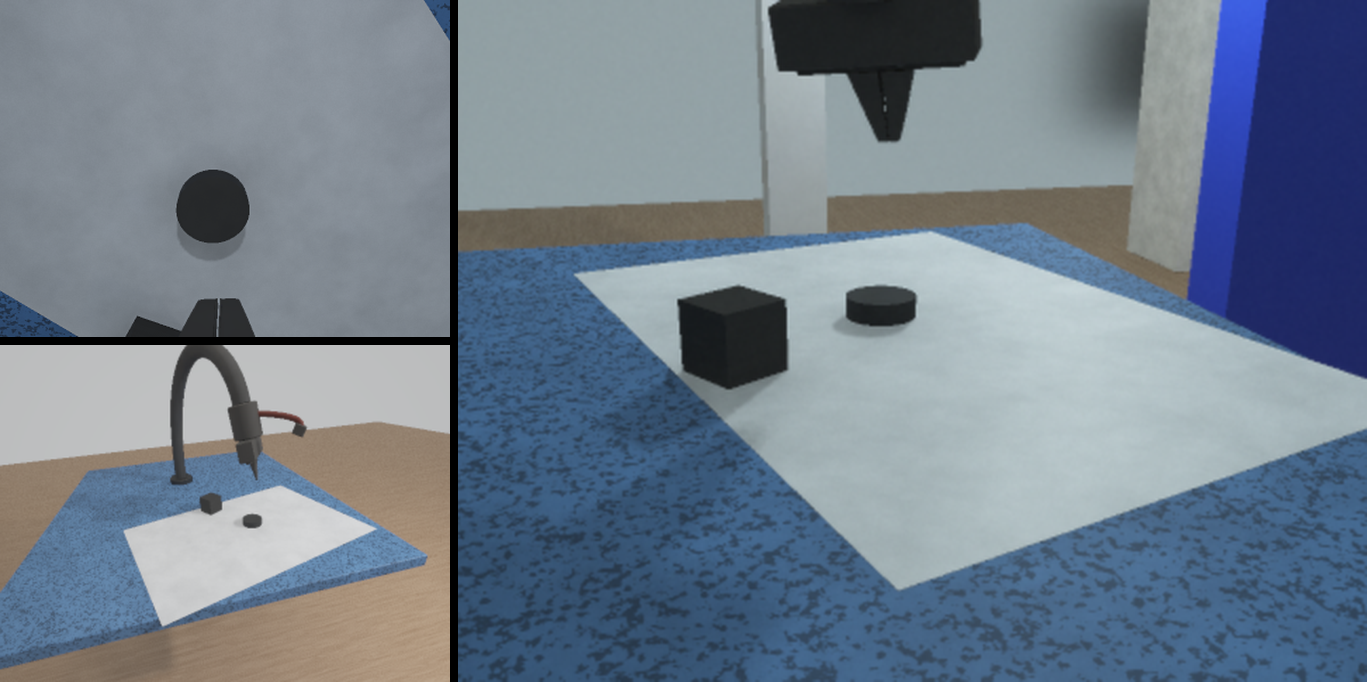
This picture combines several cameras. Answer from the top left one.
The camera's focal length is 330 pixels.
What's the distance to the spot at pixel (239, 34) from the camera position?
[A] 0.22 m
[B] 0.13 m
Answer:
[A]
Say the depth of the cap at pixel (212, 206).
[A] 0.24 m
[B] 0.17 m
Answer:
[A]
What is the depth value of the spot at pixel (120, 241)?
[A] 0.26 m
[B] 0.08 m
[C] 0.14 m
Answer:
[A]
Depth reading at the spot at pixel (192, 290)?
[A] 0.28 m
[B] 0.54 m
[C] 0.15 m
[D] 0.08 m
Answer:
[A]
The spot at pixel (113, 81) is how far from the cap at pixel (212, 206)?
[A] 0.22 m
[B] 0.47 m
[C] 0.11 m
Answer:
[C]
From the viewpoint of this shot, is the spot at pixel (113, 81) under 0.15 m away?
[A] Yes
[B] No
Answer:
[B]
